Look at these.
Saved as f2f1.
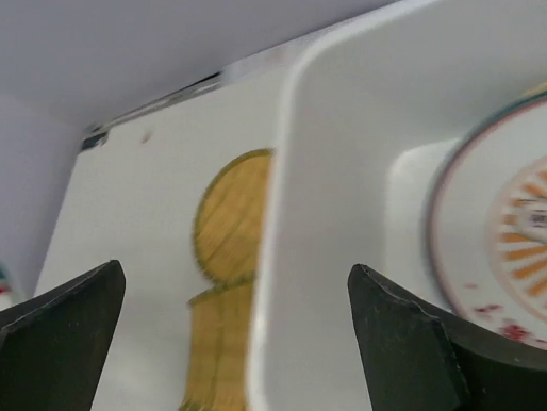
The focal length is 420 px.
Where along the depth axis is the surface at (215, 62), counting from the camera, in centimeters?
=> Roughly 69 cm.
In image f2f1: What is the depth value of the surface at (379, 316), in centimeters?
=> Roughly 11 cm.
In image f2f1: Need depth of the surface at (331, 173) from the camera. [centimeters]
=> Roughly 33 cm.
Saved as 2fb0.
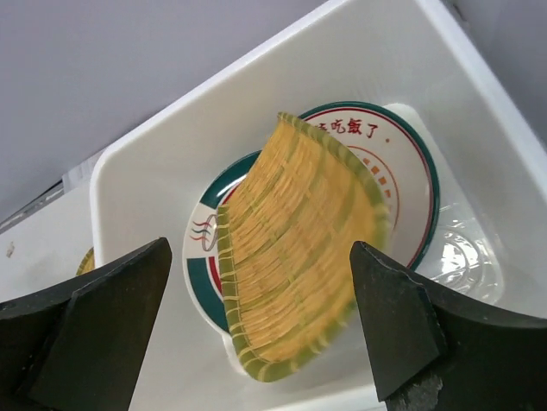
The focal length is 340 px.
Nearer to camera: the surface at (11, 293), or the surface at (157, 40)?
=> The surface at (157, 40).
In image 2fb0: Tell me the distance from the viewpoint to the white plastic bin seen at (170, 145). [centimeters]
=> Roughly 35 cm.
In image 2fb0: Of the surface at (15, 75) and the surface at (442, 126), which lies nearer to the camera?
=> The surface at (442, 126).
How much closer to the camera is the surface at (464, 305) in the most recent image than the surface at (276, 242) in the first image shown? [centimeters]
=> 19 cm.
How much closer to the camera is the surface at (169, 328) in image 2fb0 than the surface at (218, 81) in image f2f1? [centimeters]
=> 35 cm.
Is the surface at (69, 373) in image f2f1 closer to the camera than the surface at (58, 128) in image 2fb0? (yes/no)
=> Yes.
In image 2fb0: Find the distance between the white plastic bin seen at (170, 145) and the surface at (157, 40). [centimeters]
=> Roughly 21 cm.
